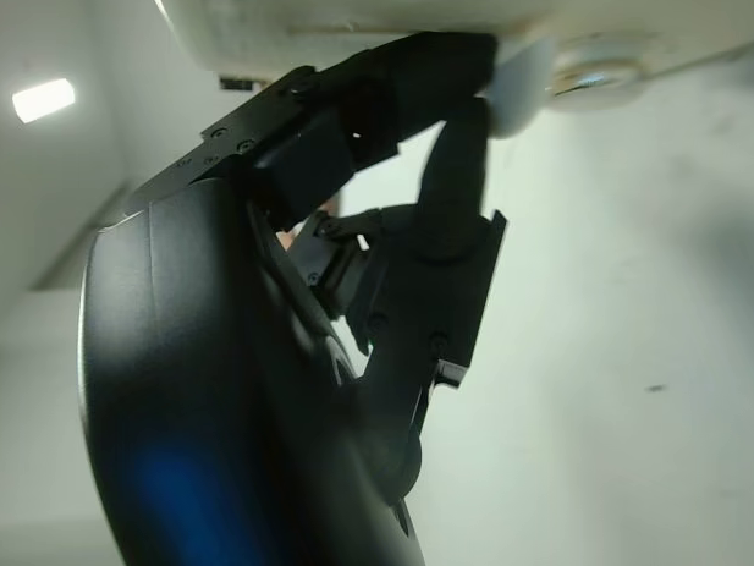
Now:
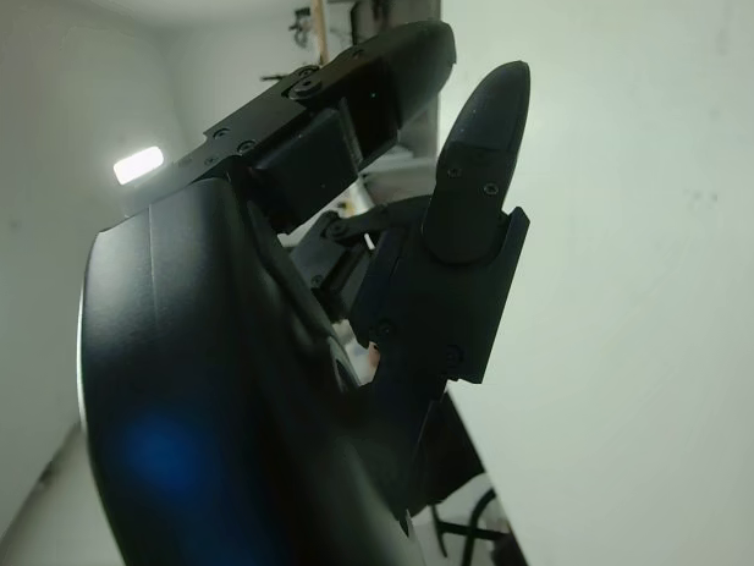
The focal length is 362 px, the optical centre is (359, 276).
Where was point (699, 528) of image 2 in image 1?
out of view
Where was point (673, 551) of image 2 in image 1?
out of view
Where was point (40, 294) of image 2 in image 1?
out of view
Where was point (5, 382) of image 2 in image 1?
out of view
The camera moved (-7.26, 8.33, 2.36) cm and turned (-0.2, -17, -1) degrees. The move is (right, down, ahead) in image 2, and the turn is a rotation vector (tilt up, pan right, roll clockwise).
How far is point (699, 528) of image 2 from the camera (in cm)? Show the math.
Match in image 1: out of view, so can't triangulate
Estimated depth ≈ 20.2 cm
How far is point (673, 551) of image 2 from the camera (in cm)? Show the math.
Match in image 1: out of view, so can't triangulate
Estimated depth ≈ 22.2 cm
